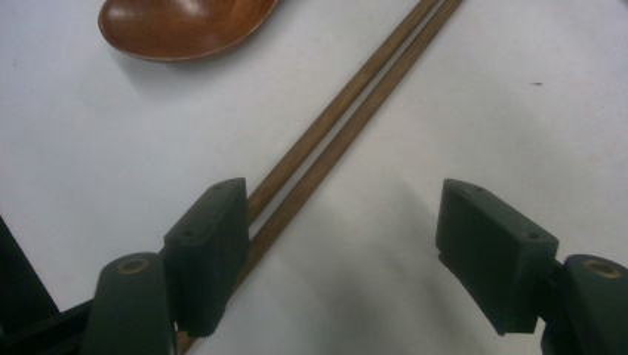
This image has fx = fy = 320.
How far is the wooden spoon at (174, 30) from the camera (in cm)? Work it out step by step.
Physical size ≈ 5.1 cm
Edge pixels: (101, 30), (255, 30)
Apparent size = 255 - 101 = 154 px
Distance from the camera = focal length * physical size / apparent size = 320 * 5.1 / 154 = 10.6 cm
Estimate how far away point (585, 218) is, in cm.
11.4
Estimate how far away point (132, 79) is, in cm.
12.6
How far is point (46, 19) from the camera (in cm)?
13.0
